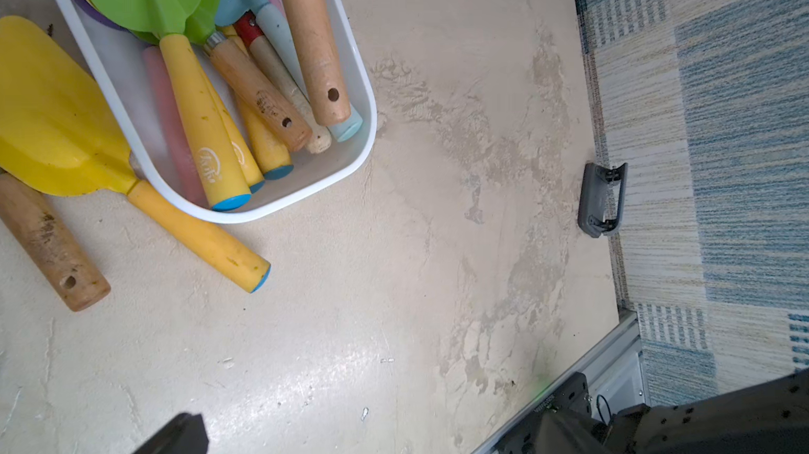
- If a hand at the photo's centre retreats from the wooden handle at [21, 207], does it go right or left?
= right
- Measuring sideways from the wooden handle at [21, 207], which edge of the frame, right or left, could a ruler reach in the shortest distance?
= left
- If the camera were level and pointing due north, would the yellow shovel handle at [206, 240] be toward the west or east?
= west
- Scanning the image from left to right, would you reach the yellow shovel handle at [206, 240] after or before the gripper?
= before
